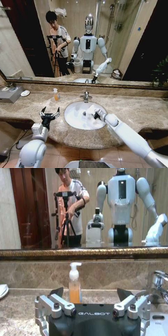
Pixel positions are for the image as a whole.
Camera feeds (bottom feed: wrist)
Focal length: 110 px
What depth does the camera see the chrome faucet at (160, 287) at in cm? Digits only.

46.2

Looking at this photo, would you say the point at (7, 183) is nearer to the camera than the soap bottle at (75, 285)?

No

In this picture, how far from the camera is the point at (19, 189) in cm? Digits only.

165.2

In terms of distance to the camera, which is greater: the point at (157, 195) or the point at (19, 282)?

point at (157, 195)

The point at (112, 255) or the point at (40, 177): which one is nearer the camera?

point at (112, 255)

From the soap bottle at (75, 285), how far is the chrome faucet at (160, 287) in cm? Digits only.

35.3

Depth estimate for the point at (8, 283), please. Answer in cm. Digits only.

64.6

